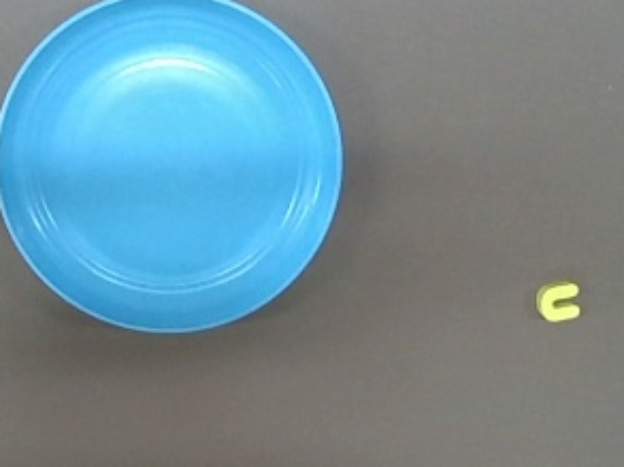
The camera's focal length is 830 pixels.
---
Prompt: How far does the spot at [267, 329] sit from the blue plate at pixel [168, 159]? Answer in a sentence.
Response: I get 12.5 centimetres.

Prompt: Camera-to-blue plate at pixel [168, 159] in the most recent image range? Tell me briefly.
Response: 47.3 centimetres from the camera.

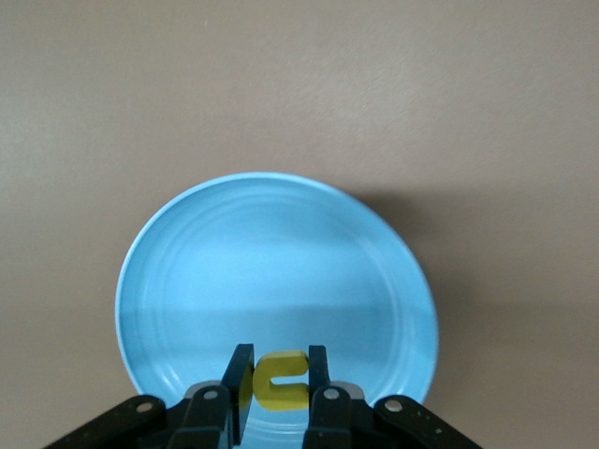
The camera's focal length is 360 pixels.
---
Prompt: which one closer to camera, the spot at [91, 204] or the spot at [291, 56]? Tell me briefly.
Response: the spot at [291, 56]

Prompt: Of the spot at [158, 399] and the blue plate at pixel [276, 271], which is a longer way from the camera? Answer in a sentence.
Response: I'd go with the blue plate at pixel [276, 271].

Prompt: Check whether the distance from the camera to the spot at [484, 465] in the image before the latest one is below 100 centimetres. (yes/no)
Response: Yes

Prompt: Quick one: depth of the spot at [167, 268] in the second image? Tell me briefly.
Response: Somewhere near 22.8 centimetres.

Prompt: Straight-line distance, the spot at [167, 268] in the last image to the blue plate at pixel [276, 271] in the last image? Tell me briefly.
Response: Straight line: 7.0 centimetres.

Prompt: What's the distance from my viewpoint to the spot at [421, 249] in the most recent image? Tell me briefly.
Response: Approximately 21.4 centimetres.

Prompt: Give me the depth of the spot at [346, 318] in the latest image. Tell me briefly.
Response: 22.1 centimetres.

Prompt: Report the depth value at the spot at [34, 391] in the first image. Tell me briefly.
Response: Somewhere near 49.9 centimetres.

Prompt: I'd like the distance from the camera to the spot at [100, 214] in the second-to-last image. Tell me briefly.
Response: Somewhere near 47.2 centimetres.

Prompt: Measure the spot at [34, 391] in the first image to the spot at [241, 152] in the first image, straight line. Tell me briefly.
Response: Best guess: 19.7 centimetres.

